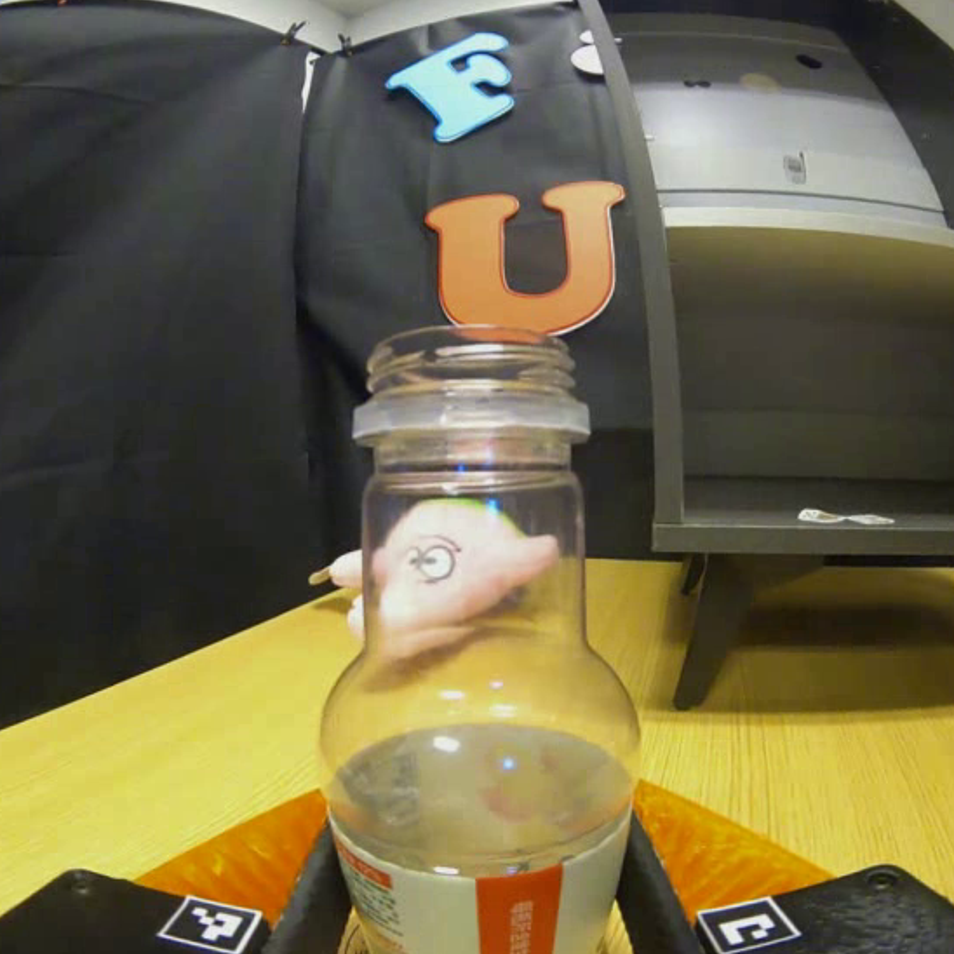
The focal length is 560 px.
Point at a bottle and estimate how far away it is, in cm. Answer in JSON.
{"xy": [476, 735], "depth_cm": 8.9}
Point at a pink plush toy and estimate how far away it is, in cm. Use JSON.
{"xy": [453, 561], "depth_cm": 9.4}
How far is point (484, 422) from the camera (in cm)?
9.0
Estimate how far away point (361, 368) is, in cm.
80.9
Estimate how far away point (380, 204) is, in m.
0.757
